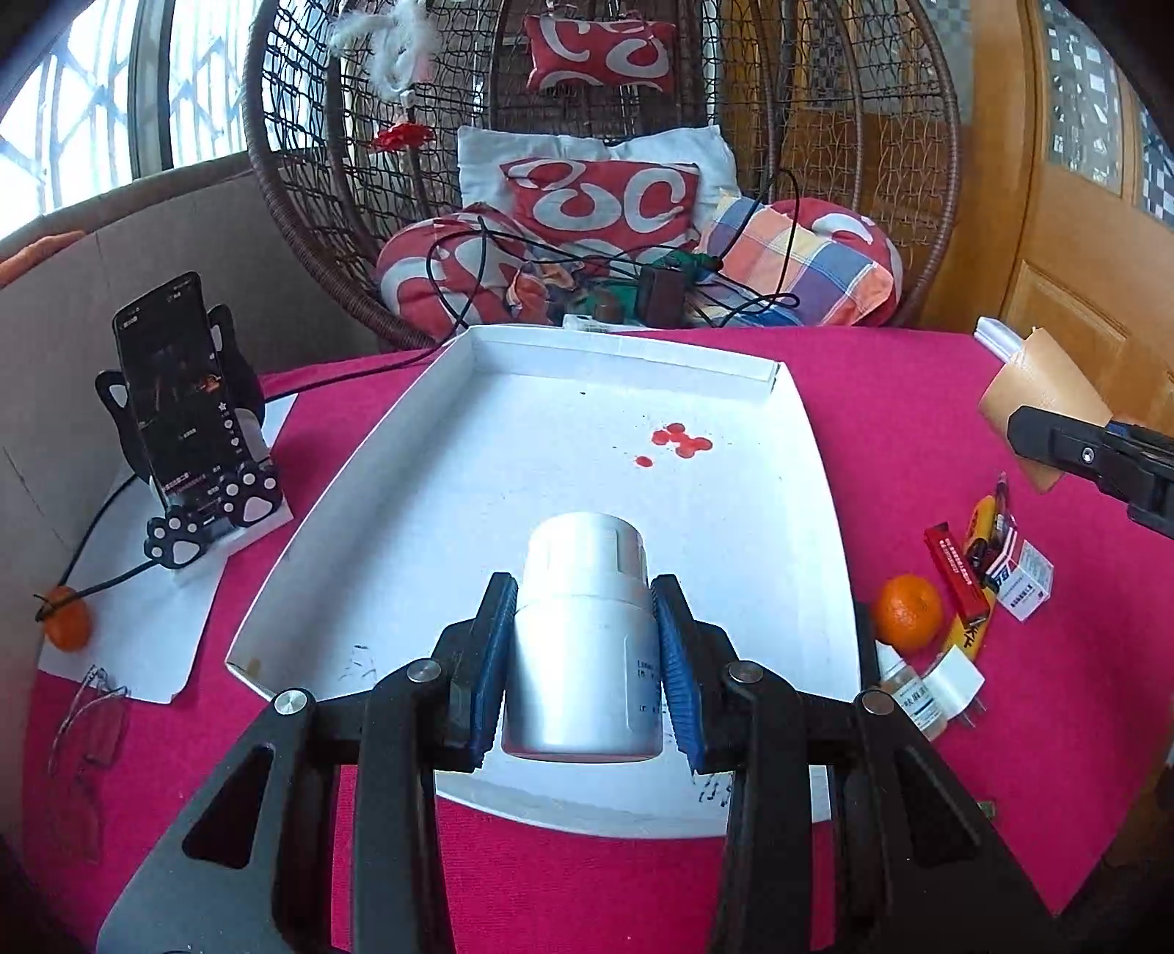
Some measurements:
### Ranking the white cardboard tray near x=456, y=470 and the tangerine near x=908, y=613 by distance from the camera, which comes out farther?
The white cardboard tray.

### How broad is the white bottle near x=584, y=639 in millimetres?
32 millimeters.

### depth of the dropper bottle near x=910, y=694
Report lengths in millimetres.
148 millimeters.

